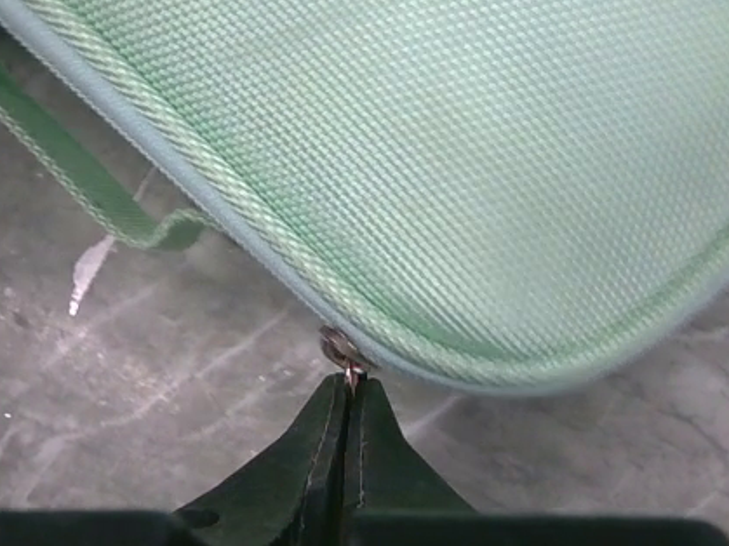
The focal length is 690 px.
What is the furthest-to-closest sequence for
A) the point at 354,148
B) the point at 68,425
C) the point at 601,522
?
the point at 68,425 > the point at 354,148 > the point at 601,522

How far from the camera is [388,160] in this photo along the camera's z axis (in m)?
0.107

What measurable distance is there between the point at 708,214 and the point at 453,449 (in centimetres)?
11.5

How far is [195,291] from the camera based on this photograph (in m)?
0.205

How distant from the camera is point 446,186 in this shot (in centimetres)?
10.8

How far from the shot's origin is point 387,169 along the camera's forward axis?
0.108 m

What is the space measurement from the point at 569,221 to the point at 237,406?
5.01 inches

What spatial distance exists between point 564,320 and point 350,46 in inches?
2.19

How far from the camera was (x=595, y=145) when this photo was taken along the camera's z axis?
10.9 centimetres

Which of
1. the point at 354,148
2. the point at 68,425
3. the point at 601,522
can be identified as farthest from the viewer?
the point at 68,425

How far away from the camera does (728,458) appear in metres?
0.205

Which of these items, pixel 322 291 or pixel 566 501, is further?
pixel 566 501

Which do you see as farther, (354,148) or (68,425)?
(68,425)

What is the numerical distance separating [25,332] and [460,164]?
0.154m

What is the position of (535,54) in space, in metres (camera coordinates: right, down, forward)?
(0.027, -0.034, 0.108)

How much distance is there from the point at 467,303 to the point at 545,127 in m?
0.030

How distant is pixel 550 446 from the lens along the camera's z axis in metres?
0.204

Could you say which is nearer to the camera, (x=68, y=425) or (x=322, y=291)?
(x=322, y=291)

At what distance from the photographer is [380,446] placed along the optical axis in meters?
0.101

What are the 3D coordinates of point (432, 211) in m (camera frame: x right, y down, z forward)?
(0.011, -0.010, 0.108)

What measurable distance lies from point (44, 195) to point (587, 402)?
0.574 ft

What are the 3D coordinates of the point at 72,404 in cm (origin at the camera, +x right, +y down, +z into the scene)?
(-8.7, 3.9, 20.3)

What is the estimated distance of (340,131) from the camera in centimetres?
10.7
